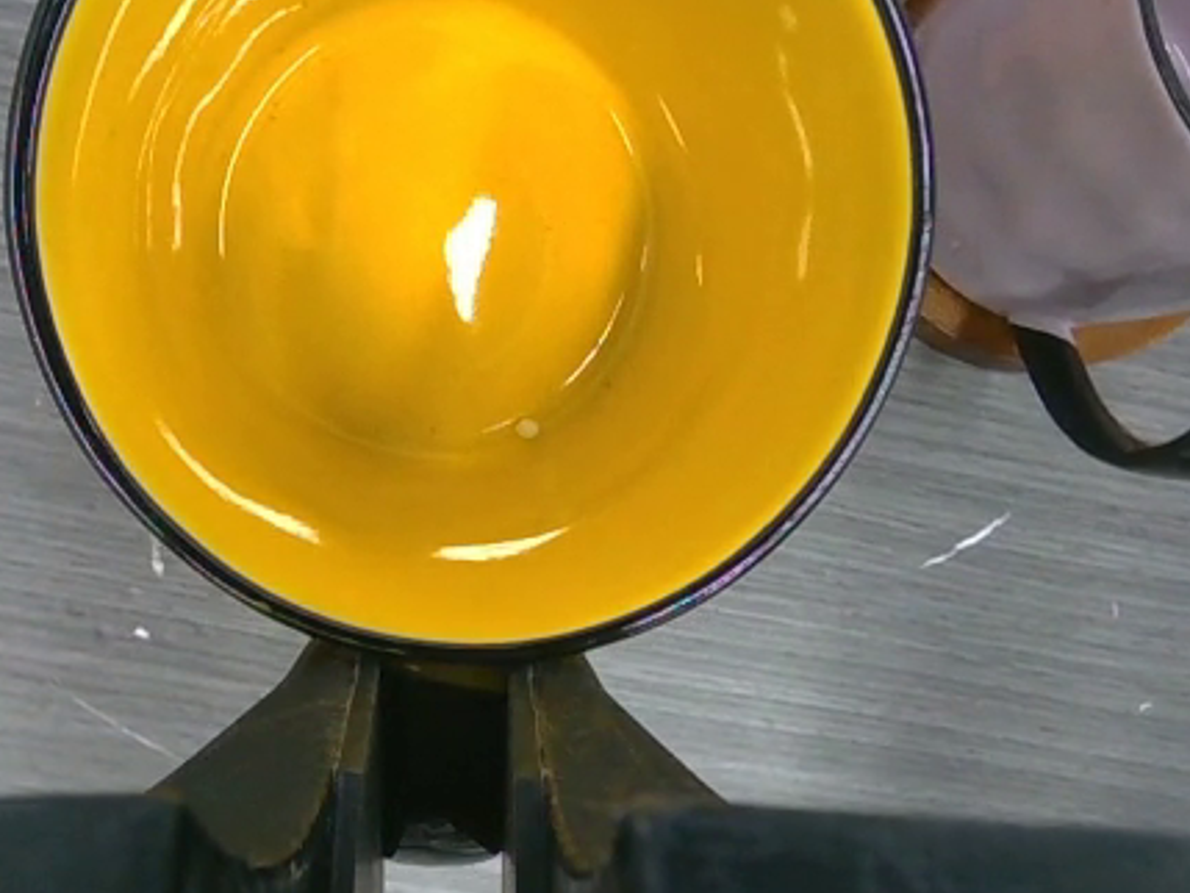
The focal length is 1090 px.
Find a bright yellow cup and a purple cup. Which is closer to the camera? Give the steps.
Bright yellow cup: pixel (467, 217), depth ≈ 13.1 cm
Purple cup: pixel (1147, 79), depth ≈ 16.3 cm
Comparison: 13.1 < 16.3
Closer: bright yellow cup
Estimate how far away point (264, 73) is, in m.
0.12
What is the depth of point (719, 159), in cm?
12.4
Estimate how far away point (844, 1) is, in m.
0.10
